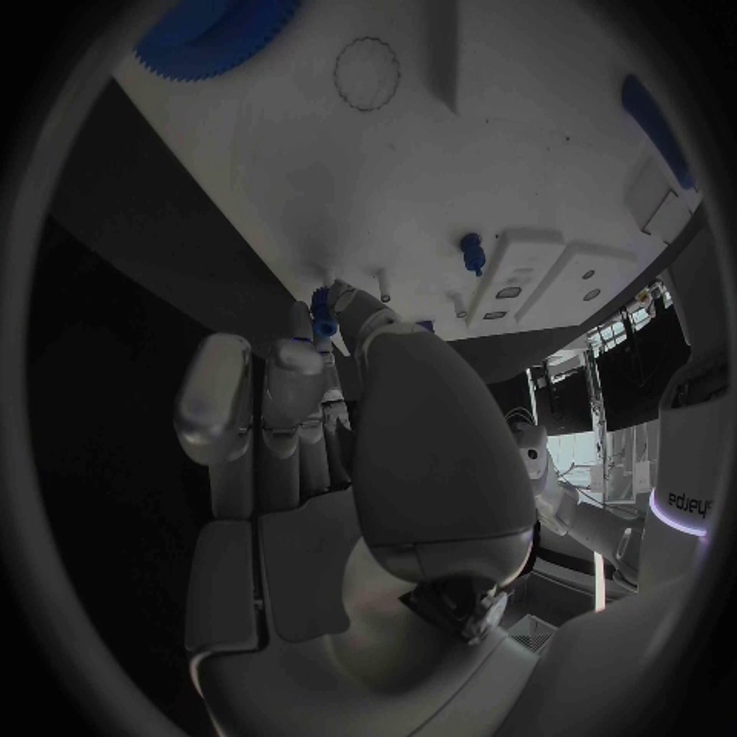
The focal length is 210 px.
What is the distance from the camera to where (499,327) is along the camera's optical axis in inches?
8.87

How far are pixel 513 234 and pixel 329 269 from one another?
12.6 centimetres

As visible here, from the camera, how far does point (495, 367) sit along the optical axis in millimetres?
423

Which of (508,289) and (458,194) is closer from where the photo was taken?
(458,194)

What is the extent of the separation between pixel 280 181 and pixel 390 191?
5.4 centimetres

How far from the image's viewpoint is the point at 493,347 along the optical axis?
304 mm

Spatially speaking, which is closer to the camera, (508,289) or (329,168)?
(329,168)

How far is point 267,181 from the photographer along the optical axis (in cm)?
7.6

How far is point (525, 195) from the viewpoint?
3.08 inches

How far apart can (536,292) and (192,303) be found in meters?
0.324

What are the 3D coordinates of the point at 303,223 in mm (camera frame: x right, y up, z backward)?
(-33, 64, -101)

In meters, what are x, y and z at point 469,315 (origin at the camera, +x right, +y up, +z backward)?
(0.111, 0.044, -0.197)

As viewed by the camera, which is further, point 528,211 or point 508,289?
point 508,289

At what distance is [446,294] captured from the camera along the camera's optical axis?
16.8 cm

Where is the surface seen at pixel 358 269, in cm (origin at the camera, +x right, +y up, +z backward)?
(-0.3, 5.5, -13.8)

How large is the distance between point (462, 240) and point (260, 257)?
0.131 m

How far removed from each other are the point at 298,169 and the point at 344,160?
0.069 ft

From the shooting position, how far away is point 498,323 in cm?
21.1

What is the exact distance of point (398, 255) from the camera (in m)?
0.129

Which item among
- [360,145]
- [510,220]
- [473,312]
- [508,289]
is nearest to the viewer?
[360,145]

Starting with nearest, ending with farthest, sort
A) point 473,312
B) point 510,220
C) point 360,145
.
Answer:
1. point 360,145
2. point 510,220
3. point 473,312

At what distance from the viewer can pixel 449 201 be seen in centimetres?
9.1
